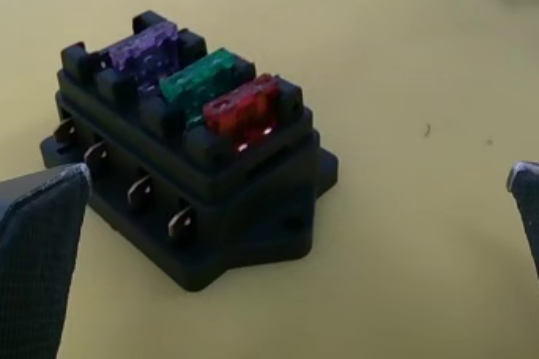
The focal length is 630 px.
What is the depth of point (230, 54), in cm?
14.8
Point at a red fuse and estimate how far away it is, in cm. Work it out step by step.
Position in the image: (243, 115)
Edge pixels: (235, 88), (260, 137)
Span in the image = √((260 - 235)² + (137 - 88)²) = 55 px
Real span ≈ 1.3 cm
Distance = focal length · real span / span in the image = 630 · 1.3 / 55 = 14.9 cm
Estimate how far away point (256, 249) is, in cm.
14.6
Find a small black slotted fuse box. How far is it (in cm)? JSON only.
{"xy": [204, 155], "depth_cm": 13.1}
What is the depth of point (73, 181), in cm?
9.8
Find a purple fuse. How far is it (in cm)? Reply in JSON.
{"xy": [144, 55], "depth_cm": 15.6}
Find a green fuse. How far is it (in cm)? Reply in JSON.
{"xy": [207, 79], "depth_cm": 14.6}
